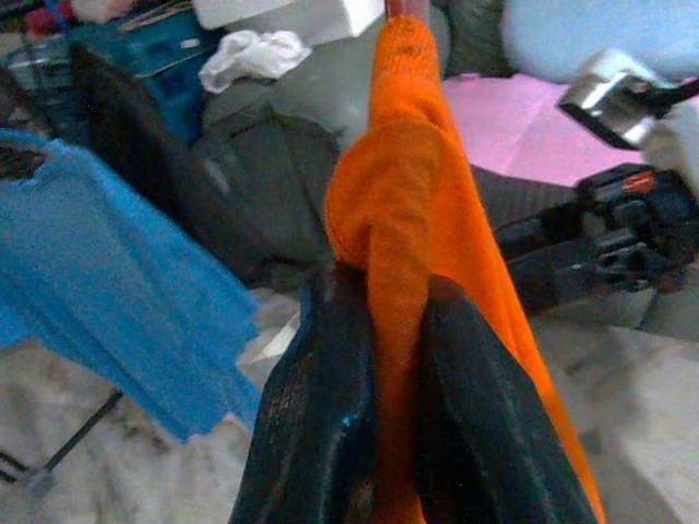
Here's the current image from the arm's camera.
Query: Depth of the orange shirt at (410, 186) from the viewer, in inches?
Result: Roughly 3.1 inches.
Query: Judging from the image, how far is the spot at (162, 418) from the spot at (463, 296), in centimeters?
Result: Roughly 78.8 centimeters.
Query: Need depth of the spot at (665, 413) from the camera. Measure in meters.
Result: Roughly 0.843 meters.
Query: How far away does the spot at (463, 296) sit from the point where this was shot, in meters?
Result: Roughly 0.072 meters.
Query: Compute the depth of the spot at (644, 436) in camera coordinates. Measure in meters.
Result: Roughly 0.826 meters.
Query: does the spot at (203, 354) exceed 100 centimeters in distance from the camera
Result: No.
